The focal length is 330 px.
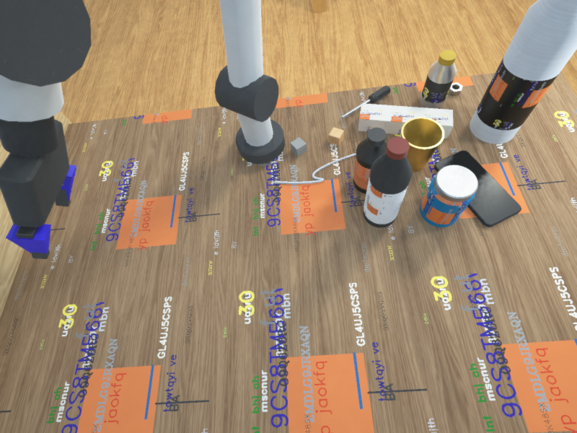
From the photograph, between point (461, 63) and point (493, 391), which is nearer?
point (493, 391)

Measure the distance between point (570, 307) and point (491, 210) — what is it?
18.7 centimetres

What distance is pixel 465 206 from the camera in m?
0.541

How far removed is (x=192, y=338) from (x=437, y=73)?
67.9cm

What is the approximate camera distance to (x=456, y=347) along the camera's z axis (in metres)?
0.512

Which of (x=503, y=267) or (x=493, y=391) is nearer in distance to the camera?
(x=493, y=391)

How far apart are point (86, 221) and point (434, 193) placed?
0.676 meters

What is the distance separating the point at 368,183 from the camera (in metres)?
0.540

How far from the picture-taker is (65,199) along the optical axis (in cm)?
40.7

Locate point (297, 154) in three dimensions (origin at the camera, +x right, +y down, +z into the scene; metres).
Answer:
(0.019, -0.132, 0.706)

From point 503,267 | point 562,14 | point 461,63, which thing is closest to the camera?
point 562,14

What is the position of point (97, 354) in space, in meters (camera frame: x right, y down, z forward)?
(-0.323, 0.234, 0.567)

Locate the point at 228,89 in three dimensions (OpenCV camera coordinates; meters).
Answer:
(-0.103, -0.220, 0.580)

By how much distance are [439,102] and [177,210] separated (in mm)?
600

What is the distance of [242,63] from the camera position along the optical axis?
1.760ft

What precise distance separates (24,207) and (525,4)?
283.4 centimetres

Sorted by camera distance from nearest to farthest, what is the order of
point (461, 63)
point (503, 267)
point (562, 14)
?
point (562, 14)
point (503, 267)
point (461, 63)

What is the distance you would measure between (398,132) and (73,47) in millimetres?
606

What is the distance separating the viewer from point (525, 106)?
0.585 metres

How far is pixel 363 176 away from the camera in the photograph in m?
0.609

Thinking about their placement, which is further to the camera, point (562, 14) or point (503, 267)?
point (503, 267)

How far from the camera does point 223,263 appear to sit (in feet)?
2.031

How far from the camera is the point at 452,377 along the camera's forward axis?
1.620 feet
